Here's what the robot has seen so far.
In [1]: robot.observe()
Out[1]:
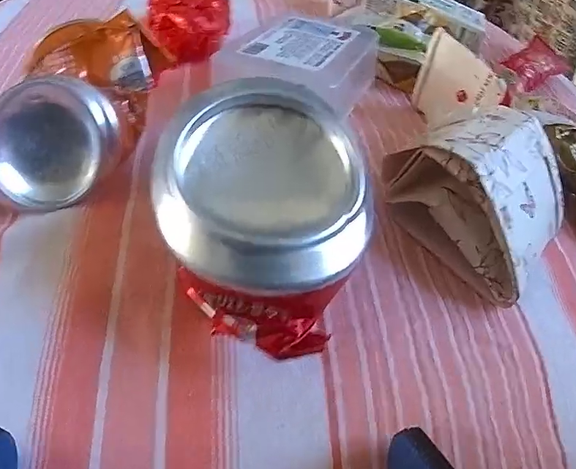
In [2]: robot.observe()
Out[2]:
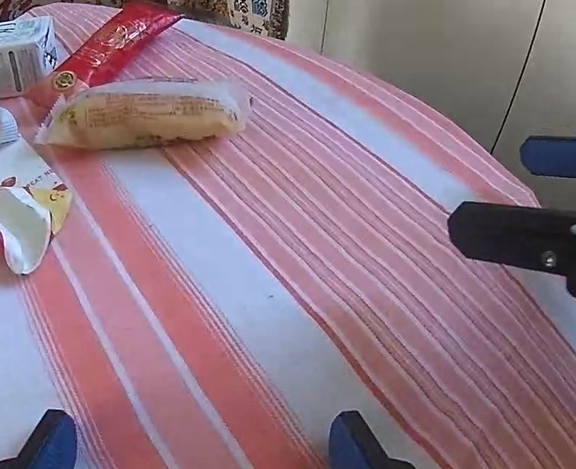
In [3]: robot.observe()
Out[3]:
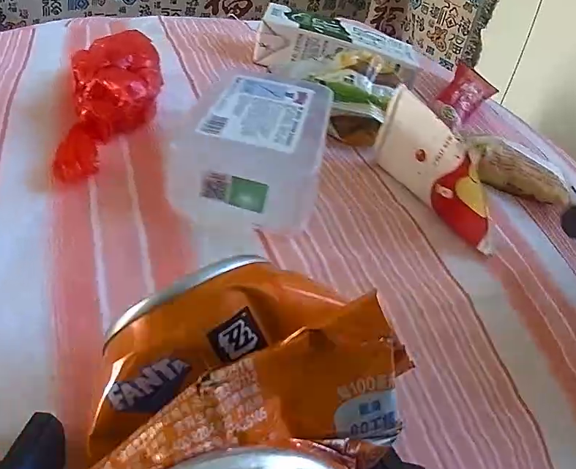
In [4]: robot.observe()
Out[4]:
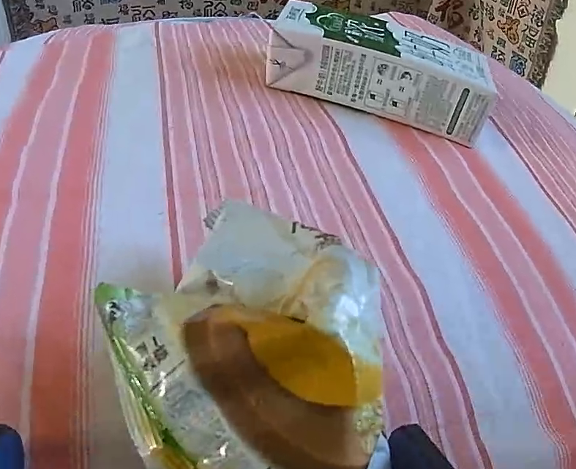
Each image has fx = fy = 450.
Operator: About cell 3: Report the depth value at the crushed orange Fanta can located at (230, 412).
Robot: 0.074 m.
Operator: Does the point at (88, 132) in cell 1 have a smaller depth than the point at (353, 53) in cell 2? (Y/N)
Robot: Y.
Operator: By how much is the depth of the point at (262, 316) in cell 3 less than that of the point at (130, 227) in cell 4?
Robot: 0.068 m.
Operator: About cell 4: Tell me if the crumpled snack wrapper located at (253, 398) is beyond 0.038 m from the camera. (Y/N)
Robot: Y.
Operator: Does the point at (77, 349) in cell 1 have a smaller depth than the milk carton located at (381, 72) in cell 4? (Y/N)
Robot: Y.
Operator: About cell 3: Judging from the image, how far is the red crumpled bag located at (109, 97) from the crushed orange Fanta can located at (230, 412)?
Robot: 0.171 m.
